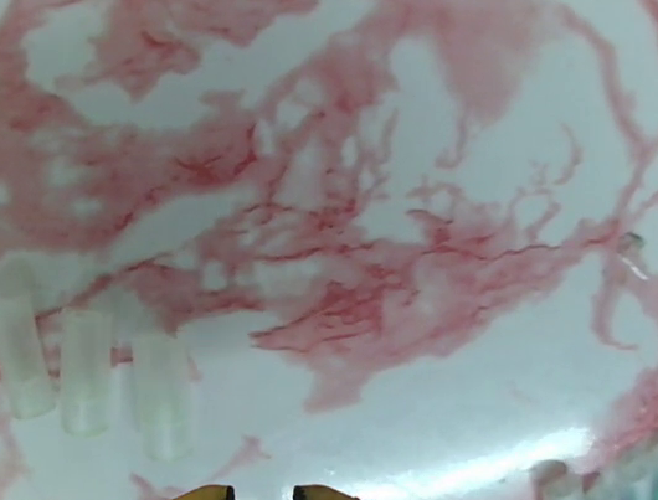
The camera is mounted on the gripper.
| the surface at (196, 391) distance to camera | 14.6 cm |
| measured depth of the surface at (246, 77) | 14.0 cm |
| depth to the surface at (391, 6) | 14.2 cm |
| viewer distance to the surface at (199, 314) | 14.4 cm |
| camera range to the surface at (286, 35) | 14.0 cm |
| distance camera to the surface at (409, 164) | 14.6 cm |
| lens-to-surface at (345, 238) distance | 14.6 cm |
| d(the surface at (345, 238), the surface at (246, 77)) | 5.2 cm |
